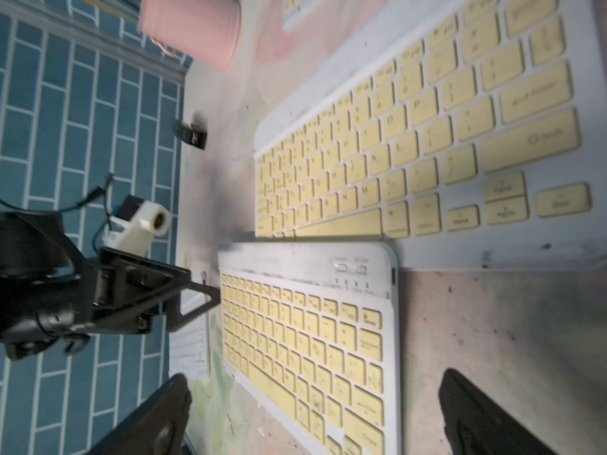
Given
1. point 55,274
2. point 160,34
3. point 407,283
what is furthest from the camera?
point 160,34

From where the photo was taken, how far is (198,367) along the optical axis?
404 mm

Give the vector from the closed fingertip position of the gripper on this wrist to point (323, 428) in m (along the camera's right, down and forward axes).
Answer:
(0.012, 0.081, 0.086)

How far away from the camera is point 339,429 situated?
0.168m

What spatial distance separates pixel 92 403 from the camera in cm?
52.0

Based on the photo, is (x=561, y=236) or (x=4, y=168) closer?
(x=561, y=236)

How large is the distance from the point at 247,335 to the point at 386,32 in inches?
10.80

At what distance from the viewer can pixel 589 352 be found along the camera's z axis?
0.290ft

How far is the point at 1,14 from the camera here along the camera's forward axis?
1.646 ft

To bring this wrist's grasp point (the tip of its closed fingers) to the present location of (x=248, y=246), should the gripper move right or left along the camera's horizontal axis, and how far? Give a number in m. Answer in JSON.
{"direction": "left", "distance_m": 0.062}

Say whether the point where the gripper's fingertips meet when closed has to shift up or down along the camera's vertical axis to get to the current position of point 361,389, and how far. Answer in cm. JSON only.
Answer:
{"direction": "down", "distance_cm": 4.1}

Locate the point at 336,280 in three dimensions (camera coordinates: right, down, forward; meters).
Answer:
(0.023, 0.034, 0.174)

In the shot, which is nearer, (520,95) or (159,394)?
(159,394)

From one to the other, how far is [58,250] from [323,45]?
304mm

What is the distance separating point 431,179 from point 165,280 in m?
0.261

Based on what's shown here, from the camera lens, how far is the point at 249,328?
0.908ft

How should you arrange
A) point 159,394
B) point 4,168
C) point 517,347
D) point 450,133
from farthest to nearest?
point 4,168, point 450,133, point 517,347, point 159,394

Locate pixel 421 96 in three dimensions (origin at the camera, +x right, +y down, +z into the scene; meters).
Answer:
(0.063, -0.065, 0.137)

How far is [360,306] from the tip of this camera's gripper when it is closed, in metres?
0.073

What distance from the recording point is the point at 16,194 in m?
0.487

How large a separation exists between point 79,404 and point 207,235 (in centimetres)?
43.6

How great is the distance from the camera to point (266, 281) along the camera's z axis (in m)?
0.251

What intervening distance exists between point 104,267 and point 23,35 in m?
0.609

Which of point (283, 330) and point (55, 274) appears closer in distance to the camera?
point (283, 330)

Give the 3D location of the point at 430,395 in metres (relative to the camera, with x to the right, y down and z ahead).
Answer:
(0.066, 0.081, 0.129)

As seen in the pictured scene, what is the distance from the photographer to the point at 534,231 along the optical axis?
0.101 m

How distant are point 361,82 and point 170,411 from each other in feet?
0.616
